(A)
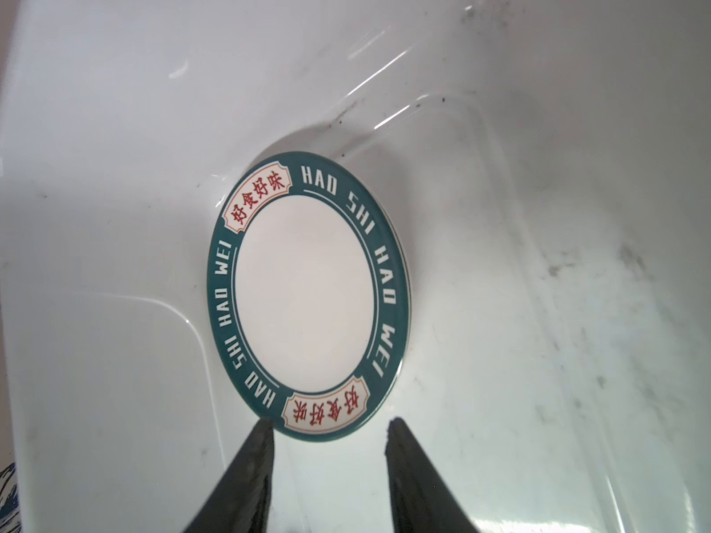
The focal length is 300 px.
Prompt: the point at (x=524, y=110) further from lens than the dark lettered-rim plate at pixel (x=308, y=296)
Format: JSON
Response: {"answer": false}

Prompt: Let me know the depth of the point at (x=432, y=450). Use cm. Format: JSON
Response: {"answer_cm": 17.7}

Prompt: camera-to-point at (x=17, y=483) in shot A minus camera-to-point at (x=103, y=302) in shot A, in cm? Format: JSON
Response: {"answer_cm": -4.4}

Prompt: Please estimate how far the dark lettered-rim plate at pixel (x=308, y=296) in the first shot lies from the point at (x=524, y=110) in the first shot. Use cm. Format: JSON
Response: {"answer_cm": 15.0}

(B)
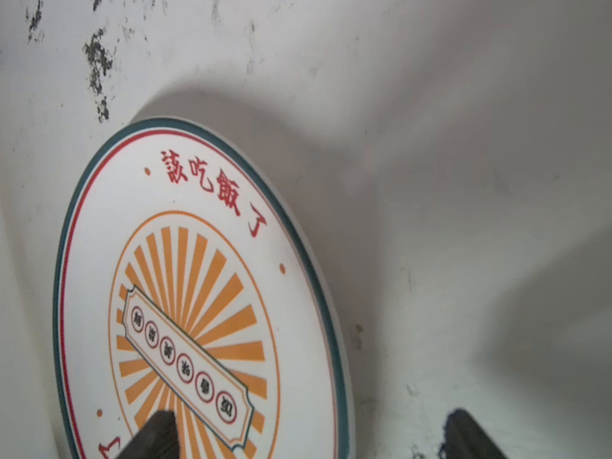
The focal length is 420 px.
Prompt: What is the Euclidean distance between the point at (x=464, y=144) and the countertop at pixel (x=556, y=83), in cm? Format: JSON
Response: {"answer_cm": 2.4}

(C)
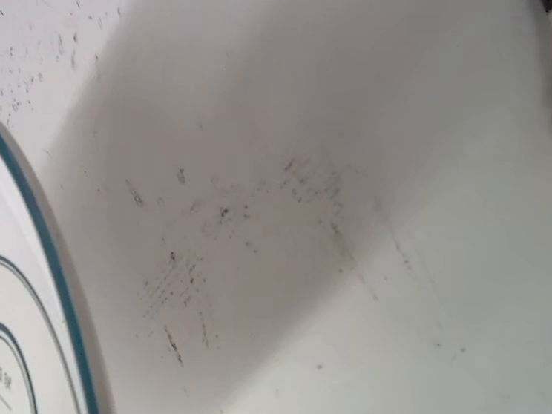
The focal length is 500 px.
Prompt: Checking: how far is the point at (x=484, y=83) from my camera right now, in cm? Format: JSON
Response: {"answer_cm": 21.4}

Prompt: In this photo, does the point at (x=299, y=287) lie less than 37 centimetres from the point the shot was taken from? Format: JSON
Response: {"answer": true}

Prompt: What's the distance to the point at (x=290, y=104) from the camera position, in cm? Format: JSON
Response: {"answer_cm": 24.8}

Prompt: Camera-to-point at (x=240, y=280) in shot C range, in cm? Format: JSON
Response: {"answer_cm": 24.1}

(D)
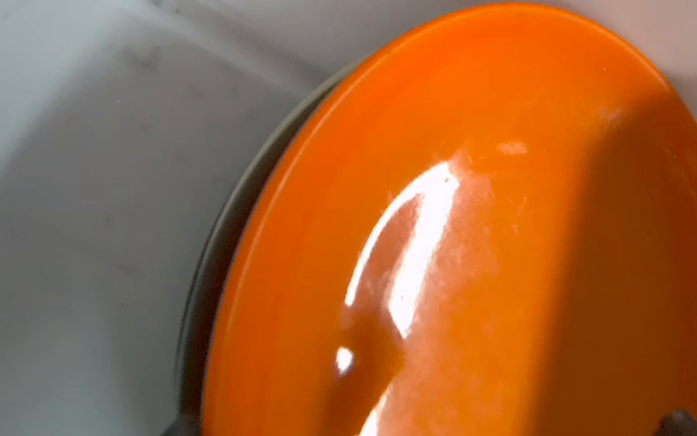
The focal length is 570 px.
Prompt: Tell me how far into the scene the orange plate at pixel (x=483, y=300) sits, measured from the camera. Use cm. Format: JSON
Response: {"answer_cm": 14.2}

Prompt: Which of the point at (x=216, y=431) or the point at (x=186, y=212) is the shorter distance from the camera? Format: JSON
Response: {"answer": "point at (x=216, y=431)"}

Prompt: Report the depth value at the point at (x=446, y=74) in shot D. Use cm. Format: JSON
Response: {"answer_cm": 11.9}

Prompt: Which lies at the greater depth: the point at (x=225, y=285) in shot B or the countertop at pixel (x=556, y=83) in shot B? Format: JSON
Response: {"answer": "point at (x=225, y=285) in shot B"}

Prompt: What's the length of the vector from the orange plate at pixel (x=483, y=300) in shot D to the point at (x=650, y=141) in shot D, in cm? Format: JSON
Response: {"answer_cm": 5.7}

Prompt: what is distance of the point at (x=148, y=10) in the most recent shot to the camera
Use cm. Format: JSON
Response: {"answer_cm": 14.5}

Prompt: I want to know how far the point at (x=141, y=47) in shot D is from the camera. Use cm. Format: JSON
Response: {"answer_cm": 14.5}

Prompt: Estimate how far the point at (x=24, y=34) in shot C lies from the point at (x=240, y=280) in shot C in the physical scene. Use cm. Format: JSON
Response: {"answer_cm": 25.9}

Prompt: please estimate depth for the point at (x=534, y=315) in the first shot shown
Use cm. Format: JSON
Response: {"answer_cm": 14.9}

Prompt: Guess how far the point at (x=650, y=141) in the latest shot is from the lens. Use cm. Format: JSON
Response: {"answer_cm": 13.8}

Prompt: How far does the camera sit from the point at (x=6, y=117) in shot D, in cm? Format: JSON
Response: {"answer_cm": 14.0}

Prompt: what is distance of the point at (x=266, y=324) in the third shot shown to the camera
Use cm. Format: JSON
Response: {"answer_cm": 23.1}

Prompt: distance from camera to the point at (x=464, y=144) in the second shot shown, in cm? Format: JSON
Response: {"answer_cm": 10.9}

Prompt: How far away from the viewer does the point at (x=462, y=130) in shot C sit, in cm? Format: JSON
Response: {"answer_cm": 21.4}

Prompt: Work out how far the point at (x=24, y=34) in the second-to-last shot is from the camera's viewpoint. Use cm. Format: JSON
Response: {"answer_cm": 35.9}

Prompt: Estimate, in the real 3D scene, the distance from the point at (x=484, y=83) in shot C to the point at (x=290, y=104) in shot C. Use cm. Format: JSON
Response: {"answer_cm": 7.4}

